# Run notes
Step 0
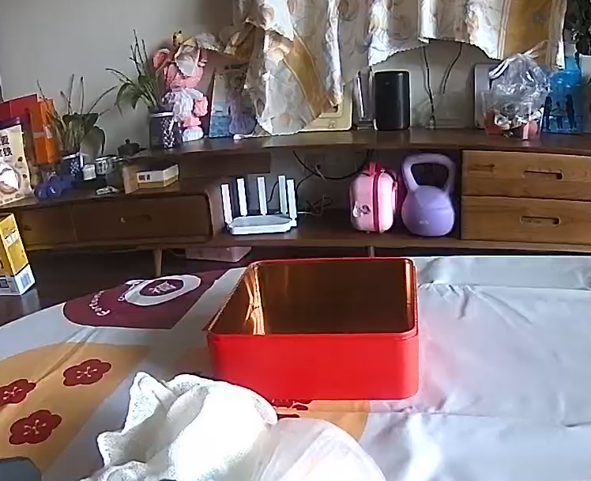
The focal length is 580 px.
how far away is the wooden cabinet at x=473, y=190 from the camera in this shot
1.78 m
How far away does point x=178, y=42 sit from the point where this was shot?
2.16 m
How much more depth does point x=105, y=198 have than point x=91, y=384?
1.55 m
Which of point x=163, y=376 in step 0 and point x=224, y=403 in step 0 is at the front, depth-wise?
point x=224, y=403 in step 0
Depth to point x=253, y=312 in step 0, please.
0.65 m
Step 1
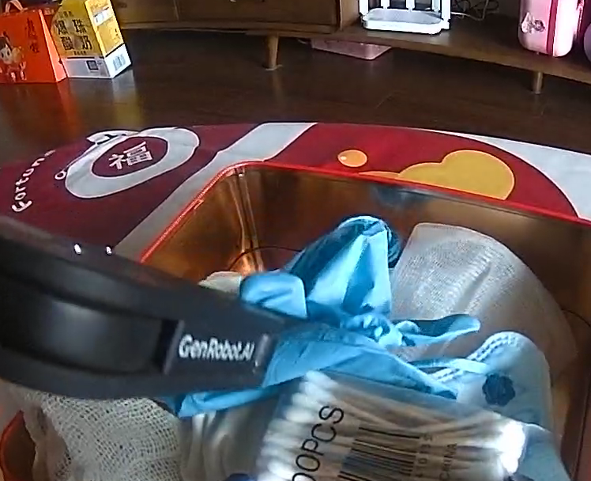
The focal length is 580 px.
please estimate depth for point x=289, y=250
0.30 m
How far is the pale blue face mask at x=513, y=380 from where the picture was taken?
0.18 m
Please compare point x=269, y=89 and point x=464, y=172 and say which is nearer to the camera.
point x=464, y=172
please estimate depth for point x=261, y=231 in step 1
0.30 m
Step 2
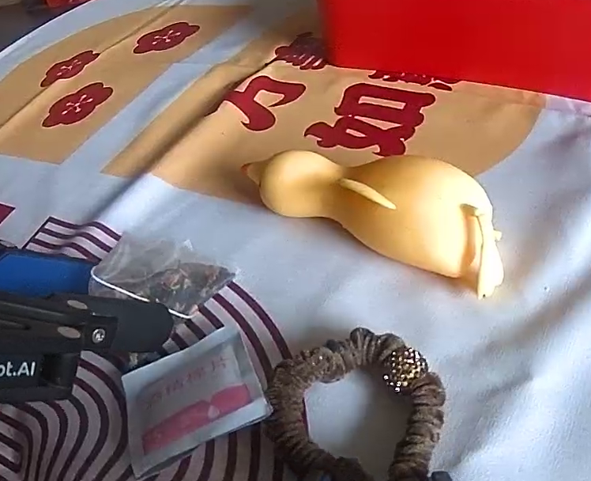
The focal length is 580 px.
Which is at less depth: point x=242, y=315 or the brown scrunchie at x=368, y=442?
the brown scrunchie at x=368, y=442
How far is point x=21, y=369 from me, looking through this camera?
0.14 m
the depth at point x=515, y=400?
0.17 m
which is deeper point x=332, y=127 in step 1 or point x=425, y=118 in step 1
point x=425, y=118 in step 1
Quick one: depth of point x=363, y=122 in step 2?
0.31 m
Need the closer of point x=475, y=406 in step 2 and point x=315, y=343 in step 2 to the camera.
point x=475, y=406 in step 2
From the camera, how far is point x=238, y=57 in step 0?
2.11 m
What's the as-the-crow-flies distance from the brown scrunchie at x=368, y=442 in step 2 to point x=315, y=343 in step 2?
0.04 m
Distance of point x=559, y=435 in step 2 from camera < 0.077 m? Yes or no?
no
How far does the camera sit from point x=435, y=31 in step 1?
1.55 m
